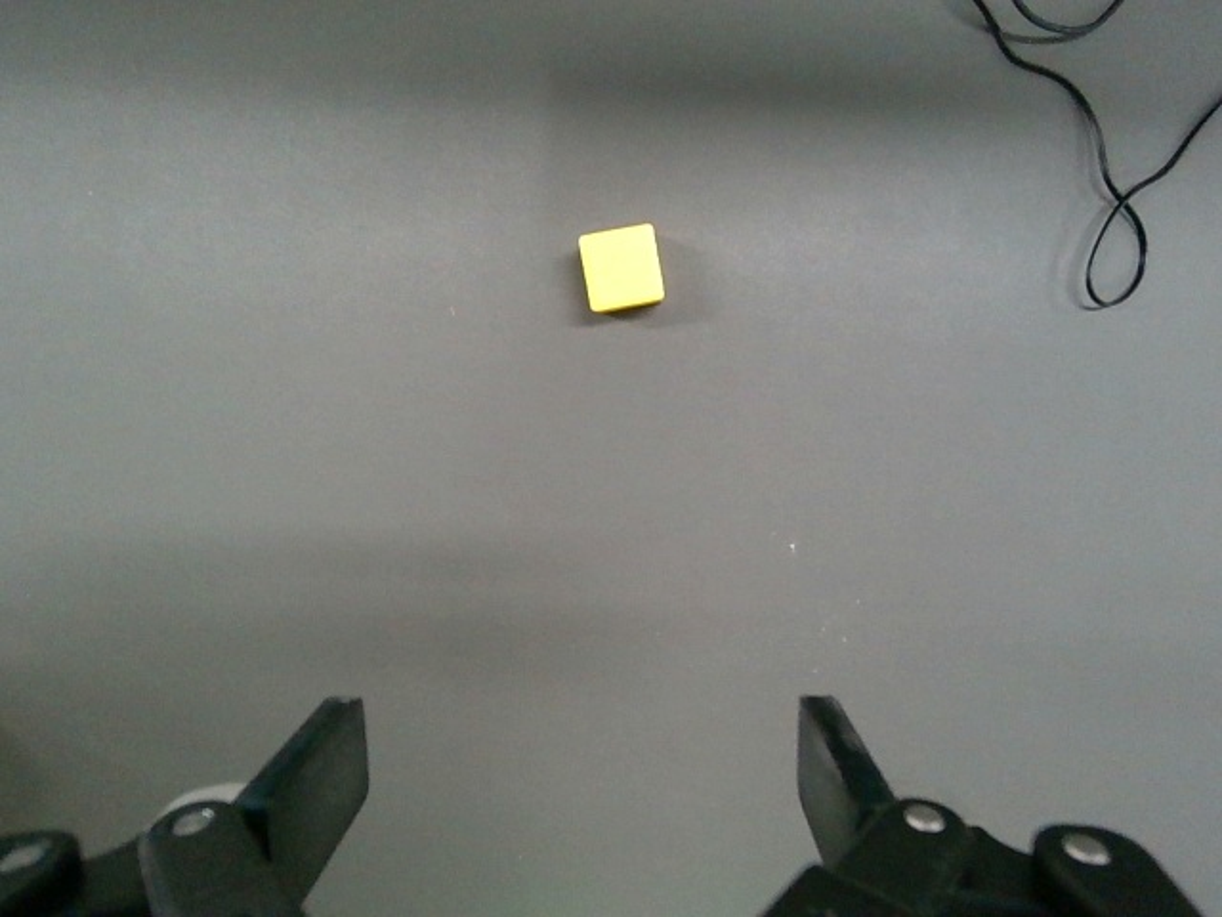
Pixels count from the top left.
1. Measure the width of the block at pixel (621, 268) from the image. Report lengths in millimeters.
54 millimeters.
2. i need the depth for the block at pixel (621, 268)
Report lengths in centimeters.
48.7 centimeters.
